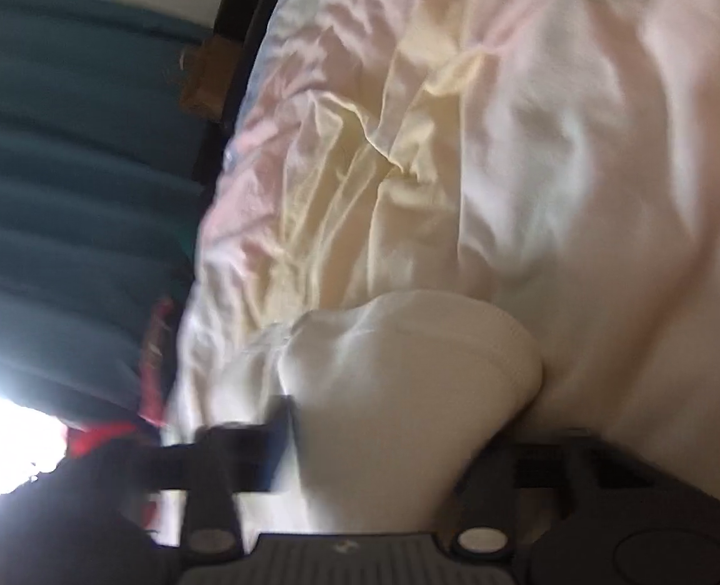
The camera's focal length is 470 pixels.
Can you estimate how far the rumpled pale sheet at x=402, y=115 is from the spot at pixel x=704, y=65 (centimeters)? Format: JSON
Answer:
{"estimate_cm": 19.2}
I want to know how far the spot at pixel x=81, y=23 is from the camera. Answer in centimeters. Format: JSON
Answer:
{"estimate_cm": 143.1}
Could you estimate how far the rumpled pale sheet at x=402, y=115 is from the camera (centimeters)? Format: JSON
Answer:
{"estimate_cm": 26.3}
